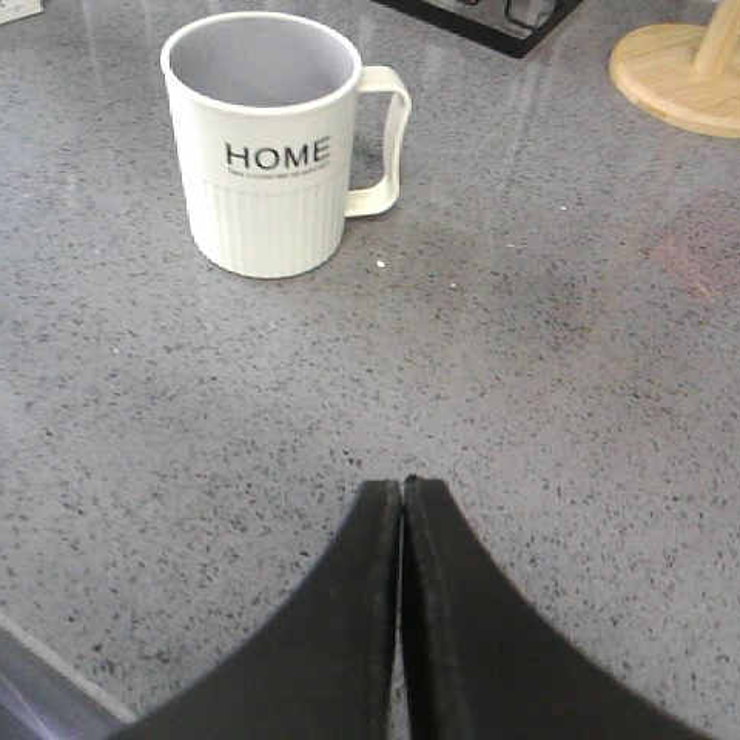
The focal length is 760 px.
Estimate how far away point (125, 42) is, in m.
0.48
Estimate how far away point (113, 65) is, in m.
0.46
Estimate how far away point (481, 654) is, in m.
0.07
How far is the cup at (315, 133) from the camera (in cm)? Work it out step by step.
Actual span ≈ 10.8 cm
Opposite edges: (179, 158), (405, 117)
Span in pixels = √((405 - 179)² + (158 - 117)²) = 230 px
Distance from the camera = focal length × actual span / span in pixels = 760 × 10.8 / 230 = 35.7 cm
